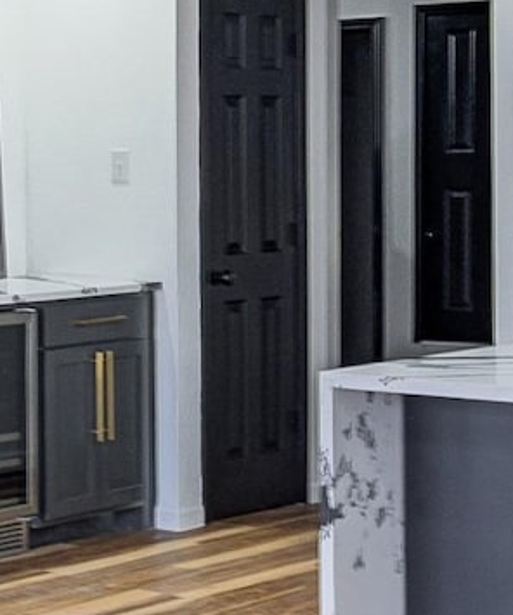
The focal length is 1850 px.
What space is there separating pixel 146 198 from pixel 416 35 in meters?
3.47

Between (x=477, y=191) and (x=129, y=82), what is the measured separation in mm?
3487

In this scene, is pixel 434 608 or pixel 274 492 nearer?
pixel 434 608

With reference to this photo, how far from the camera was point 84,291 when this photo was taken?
6.65 meters

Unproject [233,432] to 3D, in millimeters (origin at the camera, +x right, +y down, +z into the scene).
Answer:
(-90, 475, 7105)

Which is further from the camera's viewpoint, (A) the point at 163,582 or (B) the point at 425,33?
(B) the point at 425,33

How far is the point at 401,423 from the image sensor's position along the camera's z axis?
399 cm

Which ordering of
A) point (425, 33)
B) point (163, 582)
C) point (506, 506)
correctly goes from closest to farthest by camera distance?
point (506, 506) → point (163, 582) → point (425, 33)

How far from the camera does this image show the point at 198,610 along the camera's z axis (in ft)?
18.6

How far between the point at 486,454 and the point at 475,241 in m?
6.18

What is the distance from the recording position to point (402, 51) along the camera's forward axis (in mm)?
9990

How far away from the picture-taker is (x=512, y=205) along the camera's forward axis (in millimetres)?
6028

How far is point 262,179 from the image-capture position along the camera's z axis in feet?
23.5

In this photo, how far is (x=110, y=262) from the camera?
22.9ft

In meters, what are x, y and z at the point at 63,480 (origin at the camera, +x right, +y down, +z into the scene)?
(-0.69, 0.62, 6.65)

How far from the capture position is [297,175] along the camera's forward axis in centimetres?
730

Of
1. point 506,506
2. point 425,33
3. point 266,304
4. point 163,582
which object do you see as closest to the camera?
point 506,506

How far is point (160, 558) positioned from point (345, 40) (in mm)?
4550

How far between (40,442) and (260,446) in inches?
40.1

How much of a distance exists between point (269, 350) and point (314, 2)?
1.39 metres

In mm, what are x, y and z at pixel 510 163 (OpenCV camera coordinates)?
(830, -471, 6057)

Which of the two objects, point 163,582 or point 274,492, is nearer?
point 163,582

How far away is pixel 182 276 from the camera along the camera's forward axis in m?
6.83
